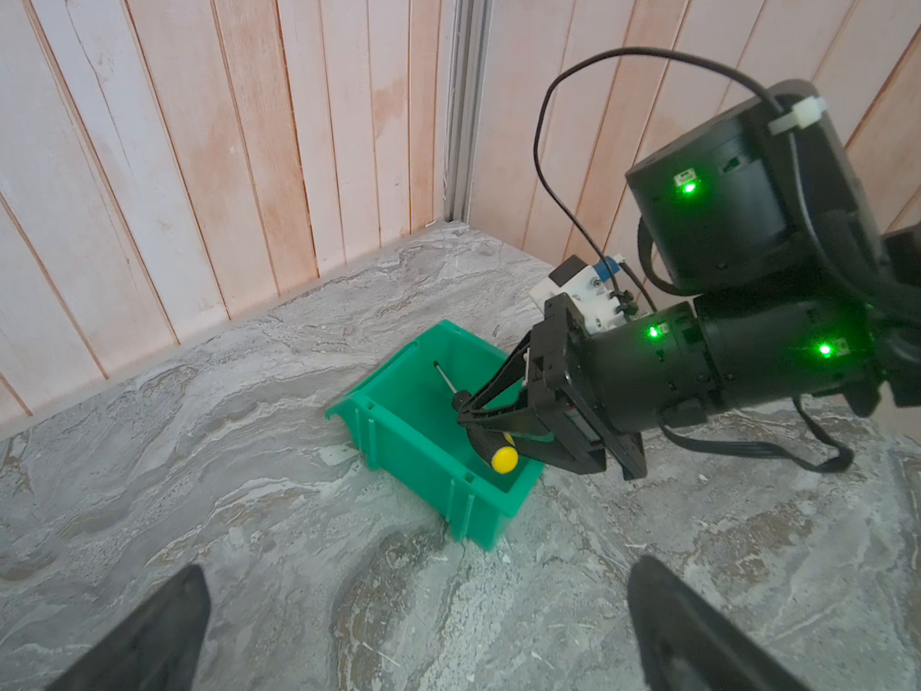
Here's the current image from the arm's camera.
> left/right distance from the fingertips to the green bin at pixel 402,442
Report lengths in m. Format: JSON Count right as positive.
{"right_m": -0.015}
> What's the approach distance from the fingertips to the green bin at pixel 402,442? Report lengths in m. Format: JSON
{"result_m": 0.177}
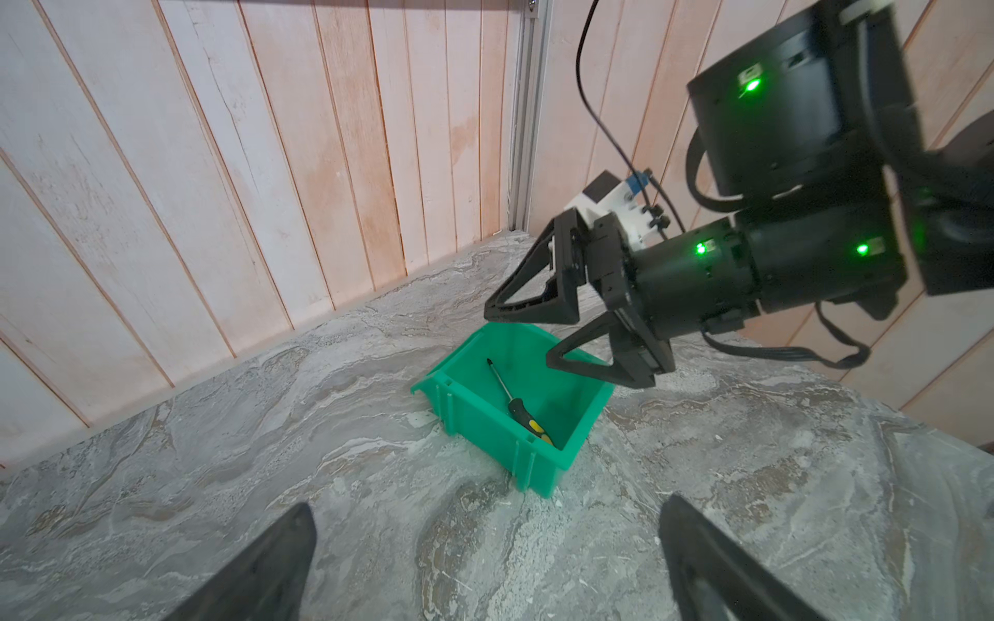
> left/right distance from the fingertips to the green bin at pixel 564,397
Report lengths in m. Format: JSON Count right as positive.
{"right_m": 0.082}
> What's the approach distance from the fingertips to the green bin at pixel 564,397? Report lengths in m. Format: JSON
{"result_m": 0.244}
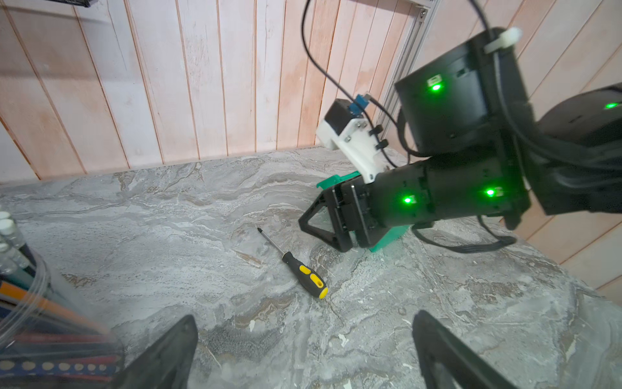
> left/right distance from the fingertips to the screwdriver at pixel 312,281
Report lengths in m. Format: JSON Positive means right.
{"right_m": 0.006}
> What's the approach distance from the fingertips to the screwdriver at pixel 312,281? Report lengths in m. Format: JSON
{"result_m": 0.158}
